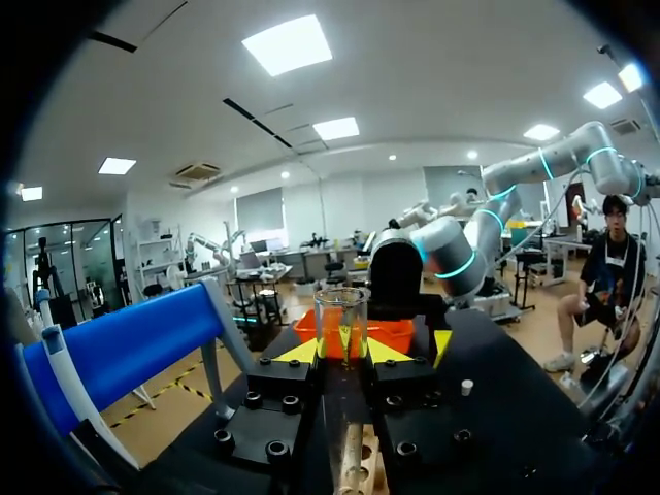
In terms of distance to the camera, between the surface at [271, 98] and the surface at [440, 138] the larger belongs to the surface at [440, 138].
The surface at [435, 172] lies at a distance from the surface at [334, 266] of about 3.55 meters.
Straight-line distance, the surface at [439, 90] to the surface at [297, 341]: 2.77 meters.
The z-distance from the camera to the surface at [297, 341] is 0.62 meters.
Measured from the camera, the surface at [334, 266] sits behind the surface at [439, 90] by 1.76 meters.
